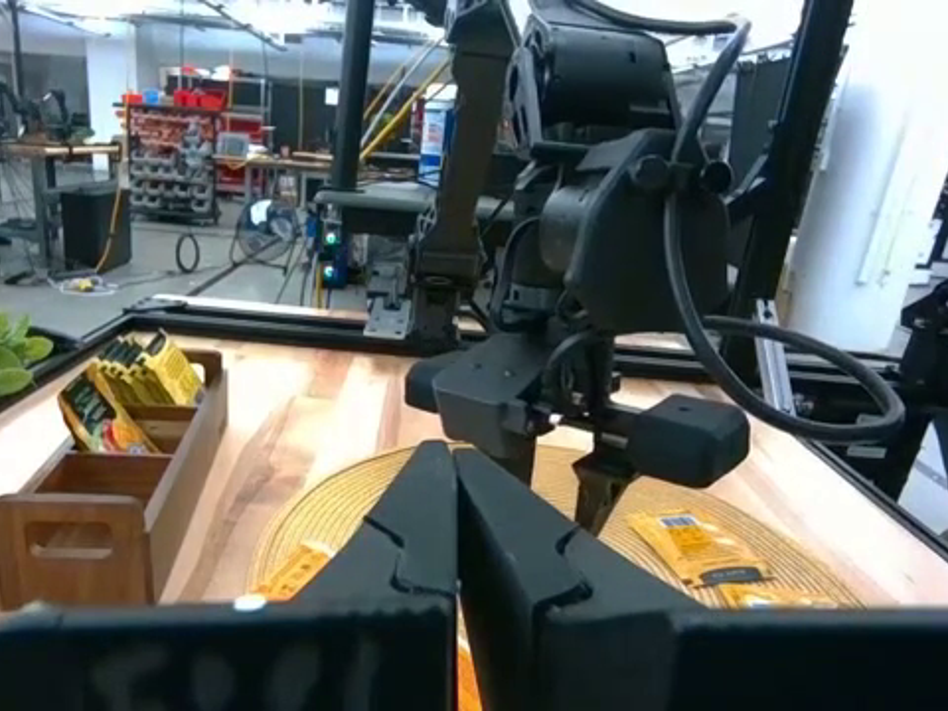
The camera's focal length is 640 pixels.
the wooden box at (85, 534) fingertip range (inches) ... 11.0
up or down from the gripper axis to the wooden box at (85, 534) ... down
